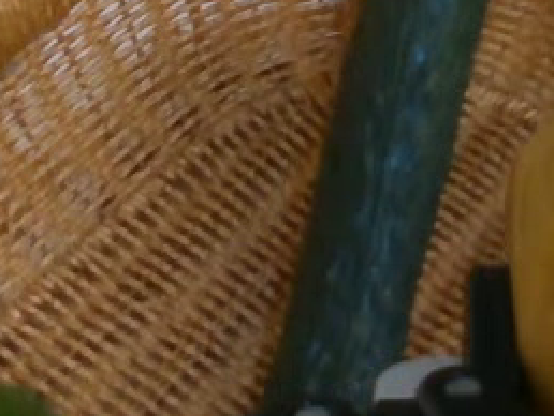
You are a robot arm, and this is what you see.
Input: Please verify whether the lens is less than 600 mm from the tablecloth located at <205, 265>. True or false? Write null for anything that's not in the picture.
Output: null
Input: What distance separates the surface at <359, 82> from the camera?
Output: 379 mm
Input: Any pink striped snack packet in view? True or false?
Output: false
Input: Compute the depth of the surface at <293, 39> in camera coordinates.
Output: 461 mm
